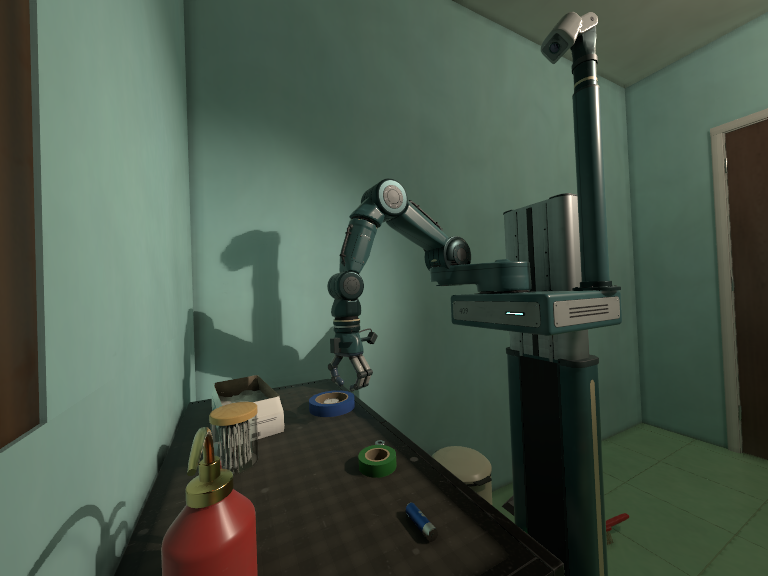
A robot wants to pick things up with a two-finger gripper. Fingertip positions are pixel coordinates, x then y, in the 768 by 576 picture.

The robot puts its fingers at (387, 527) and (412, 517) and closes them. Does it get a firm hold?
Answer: No

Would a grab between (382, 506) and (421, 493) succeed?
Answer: No

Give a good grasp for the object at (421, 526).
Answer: [[408, 531], [431, 519]]

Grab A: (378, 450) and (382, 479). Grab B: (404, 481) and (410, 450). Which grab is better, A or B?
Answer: A

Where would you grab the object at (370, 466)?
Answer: [[352, 465], [402, 462]]

